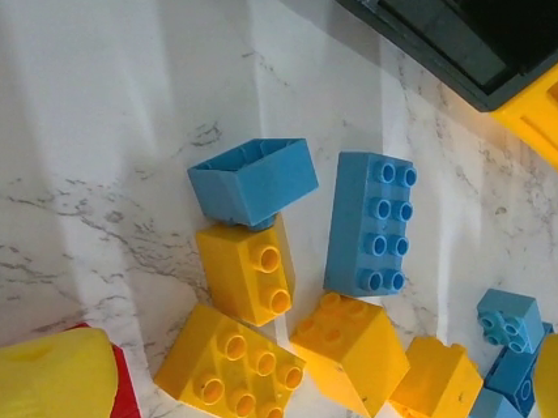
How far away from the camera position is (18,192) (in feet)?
0.509

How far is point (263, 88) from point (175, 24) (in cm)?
4.2

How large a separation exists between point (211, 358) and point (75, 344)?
9.7cm

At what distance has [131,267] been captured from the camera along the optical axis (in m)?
0.178

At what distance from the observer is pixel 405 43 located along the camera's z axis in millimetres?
213

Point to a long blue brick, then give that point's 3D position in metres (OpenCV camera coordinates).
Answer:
(370, 222), at (0.041, 0.006, 0.224)

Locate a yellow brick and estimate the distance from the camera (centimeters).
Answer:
(246,267), 17.3 centimeters

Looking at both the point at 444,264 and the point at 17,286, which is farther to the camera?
the point at 444,264

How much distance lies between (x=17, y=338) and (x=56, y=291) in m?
0.017

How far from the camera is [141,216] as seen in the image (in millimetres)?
179

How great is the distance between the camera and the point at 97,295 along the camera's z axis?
172mm

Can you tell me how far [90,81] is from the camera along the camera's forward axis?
165mm

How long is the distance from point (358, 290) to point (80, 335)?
0.490ft

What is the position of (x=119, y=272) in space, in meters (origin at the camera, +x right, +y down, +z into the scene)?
(-0.053, 0.021, 0.176)

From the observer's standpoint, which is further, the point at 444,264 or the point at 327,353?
the point at 444,264

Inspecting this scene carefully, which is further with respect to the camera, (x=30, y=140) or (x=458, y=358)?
(x=458, y=358)

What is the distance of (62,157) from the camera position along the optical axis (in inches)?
6.35

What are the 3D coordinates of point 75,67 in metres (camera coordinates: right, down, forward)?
(-0.062, -0.044, 0.161)

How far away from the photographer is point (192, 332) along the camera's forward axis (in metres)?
0.186
